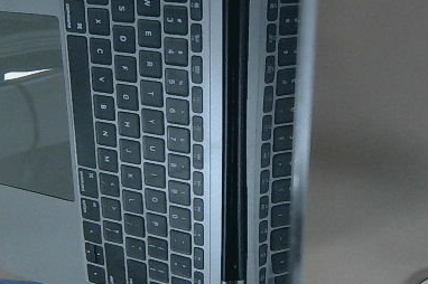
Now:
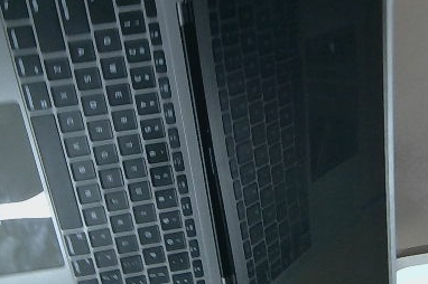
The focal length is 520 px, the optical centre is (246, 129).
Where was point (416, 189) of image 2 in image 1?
out of view
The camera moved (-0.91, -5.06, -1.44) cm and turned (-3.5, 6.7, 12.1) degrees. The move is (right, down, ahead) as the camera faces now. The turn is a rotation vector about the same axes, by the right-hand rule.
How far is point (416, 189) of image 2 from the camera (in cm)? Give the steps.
Same point in image 1: out of view, so can't triangulate
Depth by eye ≈ 41.2 cm
